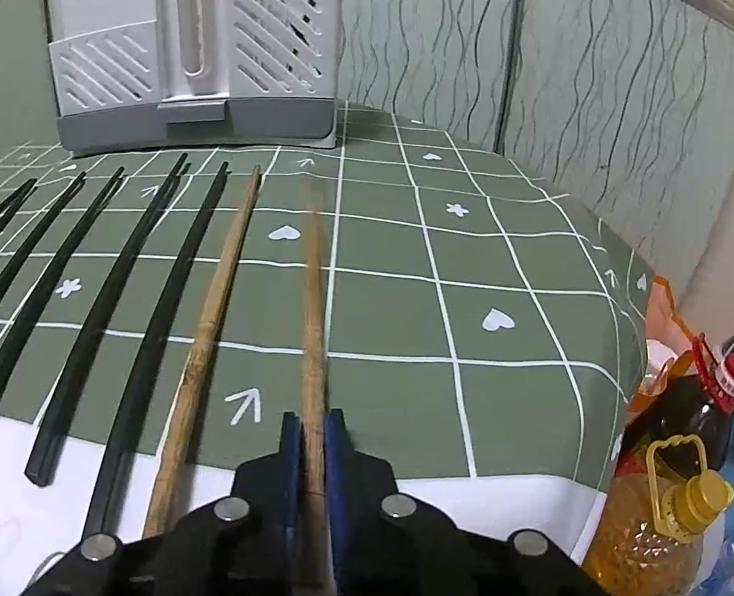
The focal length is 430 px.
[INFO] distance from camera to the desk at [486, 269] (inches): 8.1
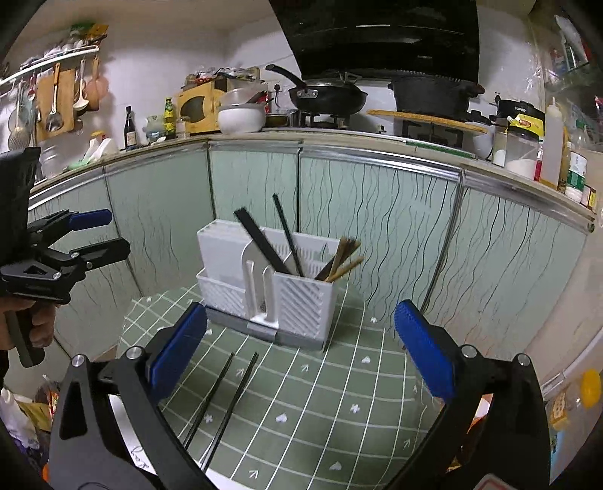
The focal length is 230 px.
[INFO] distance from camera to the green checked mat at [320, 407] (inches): 10.9
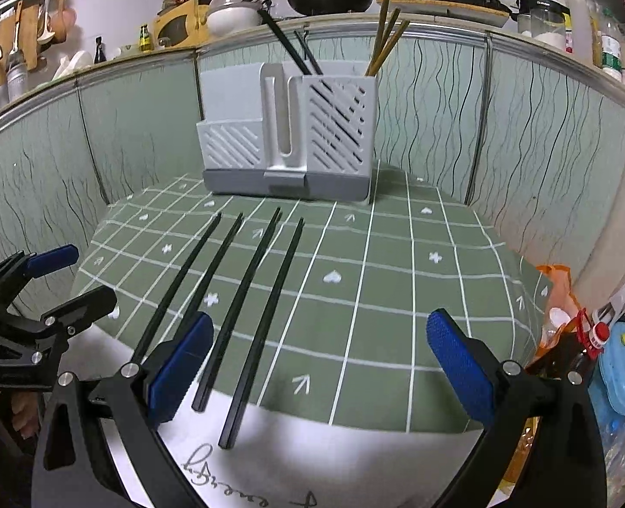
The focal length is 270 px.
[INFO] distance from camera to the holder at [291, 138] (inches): 11.8
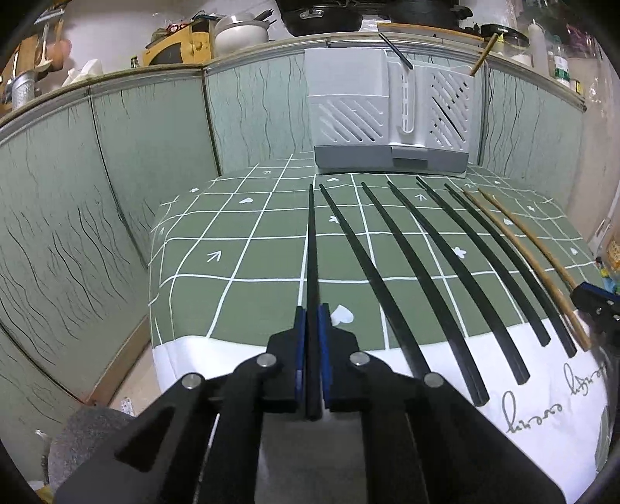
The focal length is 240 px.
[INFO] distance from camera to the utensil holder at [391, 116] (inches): 10.3
